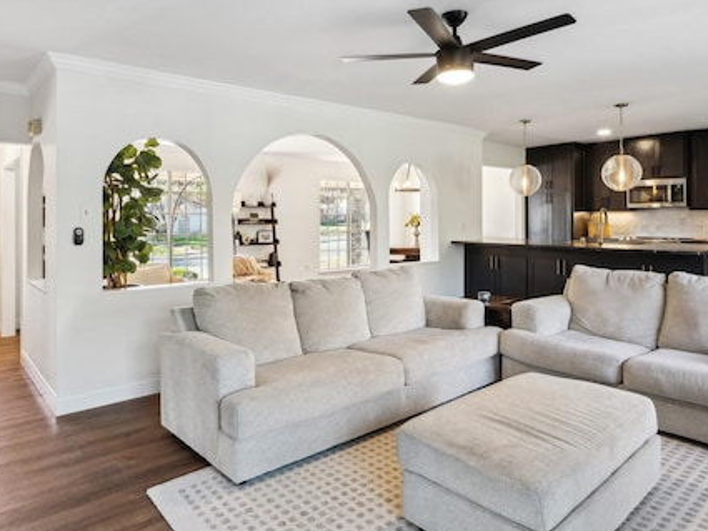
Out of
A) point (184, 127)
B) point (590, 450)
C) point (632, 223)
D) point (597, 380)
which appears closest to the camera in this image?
point (590, 450)

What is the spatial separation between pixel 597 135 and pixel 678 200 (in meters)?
1.46

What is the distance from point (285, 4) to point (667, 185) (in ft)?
22.6

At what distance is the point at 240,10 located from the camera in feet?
9.23

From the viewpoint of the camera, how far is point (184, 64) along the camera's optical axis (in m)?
3.75

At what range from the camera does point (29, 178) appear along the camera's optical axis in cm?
470

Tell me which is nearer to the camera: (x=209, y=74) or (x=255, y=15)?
(x=255, y=15)

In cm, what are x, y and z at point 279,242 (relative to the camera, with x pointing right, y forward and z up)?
(-135, 936, 44)

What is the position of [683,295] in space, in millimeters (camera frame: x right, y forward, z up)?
(2294, 3671, -201)

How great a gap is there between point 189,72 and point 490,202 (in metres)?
6.57

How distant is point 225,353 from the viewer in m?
2.77

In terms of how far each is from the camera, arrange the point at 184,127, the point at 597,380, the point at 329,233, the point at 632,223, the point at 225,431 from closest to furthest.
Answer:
the point at 225,431, the point at 597,380, the point at 184,127, the point at 632,223, the point at 329,233

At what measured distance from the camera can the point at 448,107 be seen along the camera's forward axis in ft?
17.7

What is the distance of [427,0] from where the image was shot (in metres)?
2.70

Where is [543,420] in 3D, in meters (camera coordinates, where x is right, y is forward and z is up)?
(0.82, 2.33, -0.67)

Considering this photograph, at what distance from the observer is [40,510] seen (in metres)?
2.54

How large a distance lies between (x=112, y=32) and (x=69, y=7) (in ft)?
1.25

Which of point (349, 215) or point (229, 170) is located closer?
point (229, 170)

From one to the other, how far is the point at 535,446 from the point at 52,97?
3808 mm

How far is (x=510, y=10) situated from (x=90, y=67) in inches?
114

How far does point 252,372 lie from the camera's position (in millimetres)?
2851

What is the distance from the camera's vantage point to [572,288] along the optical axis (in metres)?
4.28

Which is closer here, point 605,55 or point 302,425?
point 302,425
